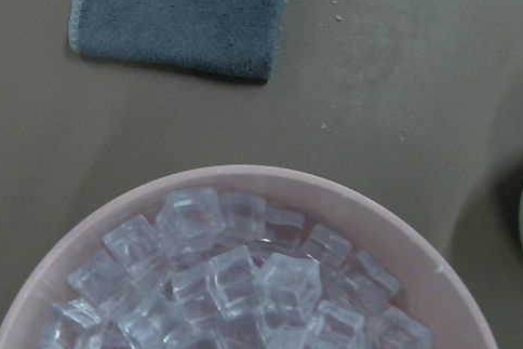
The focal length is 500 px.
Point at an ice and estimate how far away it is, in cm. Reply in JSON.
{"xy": [401, 344], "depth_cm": 22.7}
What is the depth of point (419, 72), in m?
0.305
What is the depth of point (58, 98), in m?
0.303
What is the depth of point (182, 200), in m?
0.225
